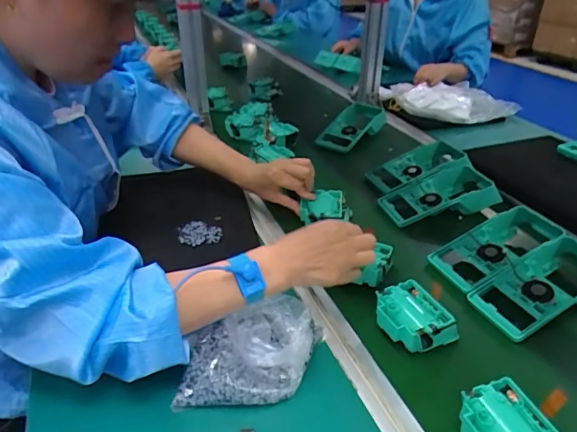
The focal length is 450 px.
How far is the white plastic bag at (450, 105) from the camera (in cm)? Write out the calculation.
Edges: (381, 101), (511, 102)
Actual size ≈ 35.0 cm
Apparent size = √((511 − 381)² + (102 − 101)²) = 130 px
Depth = focal length × actual size / apparent size = 450 × 35.0 / 130 = 121.2 cm
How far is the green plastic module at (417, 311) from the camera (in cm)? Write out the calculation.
Edges: (386, 287), (445, 345)
Actual size ≈ 9.4 cm
Apparent size = √((445 − 386)² + (345 − 287)²) = 83 px
Depth = focal length × actual size / apparent size = 450 × 9.4 / 83 = 51.0 cm
